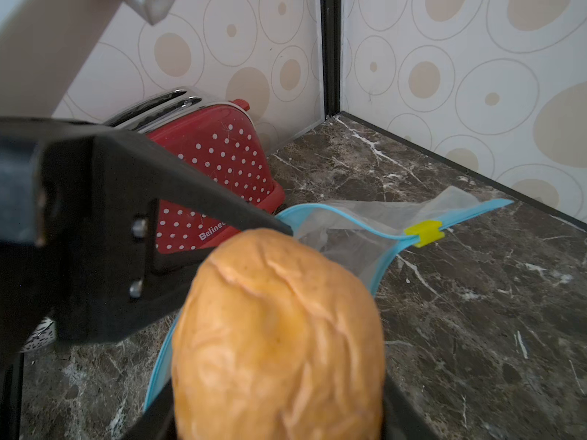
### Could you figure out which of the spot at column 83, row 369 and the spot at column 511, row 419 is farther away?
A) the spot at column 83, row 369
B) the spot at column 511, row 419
A)

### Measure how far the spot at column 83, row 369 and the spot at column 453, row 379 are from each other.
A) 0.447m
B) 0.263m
A)

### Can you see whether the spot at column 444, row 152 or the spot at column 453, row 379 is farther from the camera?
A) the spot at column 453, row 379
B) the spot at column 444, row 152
B)

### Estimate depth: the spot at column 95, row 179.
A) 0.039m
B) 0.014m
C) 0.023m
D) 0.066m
D)

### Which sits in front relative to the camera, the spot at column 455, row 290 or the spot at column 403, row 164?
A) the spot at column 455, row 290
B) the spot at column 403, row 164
A)

